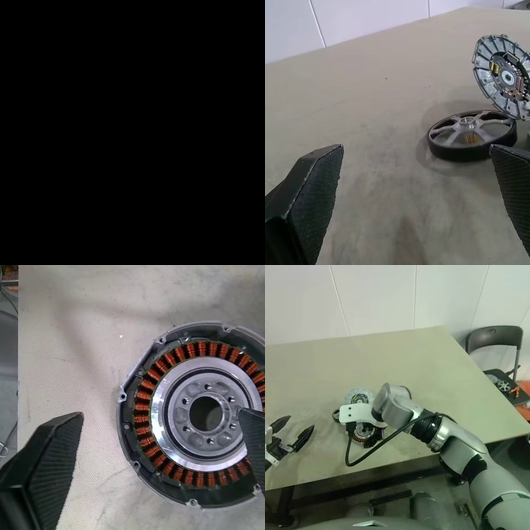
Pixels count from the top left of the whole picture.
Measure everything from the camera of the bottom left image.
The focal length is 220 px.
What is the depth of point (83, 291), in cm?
13.5
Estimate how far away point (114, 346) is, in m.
0.14
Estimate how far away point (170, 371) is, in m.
0.12
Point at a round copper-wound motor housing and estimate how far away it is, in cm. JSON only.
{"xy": [202, 416], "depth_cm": 12.0}
